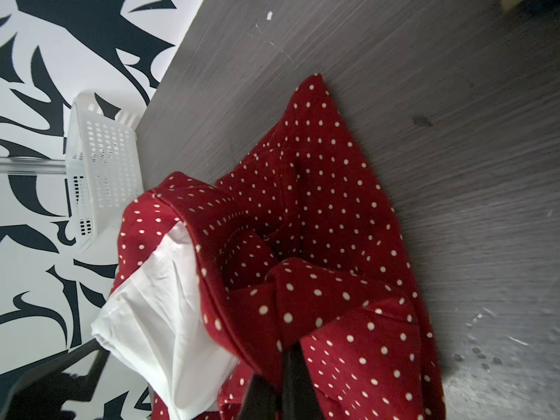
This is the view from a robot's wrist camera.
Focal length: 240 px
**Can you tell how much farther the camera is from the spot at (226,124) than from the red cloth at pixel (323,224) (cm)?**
11.3

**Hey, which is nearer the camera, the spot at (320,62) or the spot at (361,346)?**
spot at (361,346)

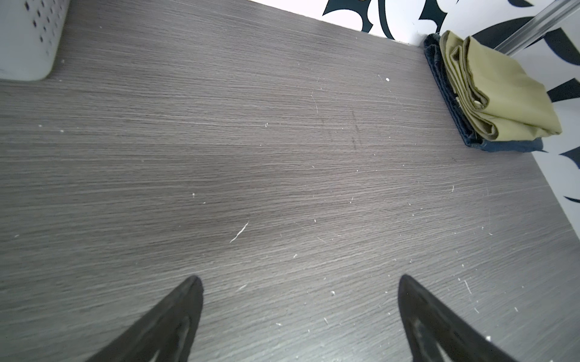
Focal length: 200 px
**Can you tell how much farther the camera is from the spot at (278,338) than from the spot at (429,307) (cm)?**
10.8

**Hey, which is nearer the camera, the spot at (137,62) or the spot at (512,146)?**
spot at (137,62)

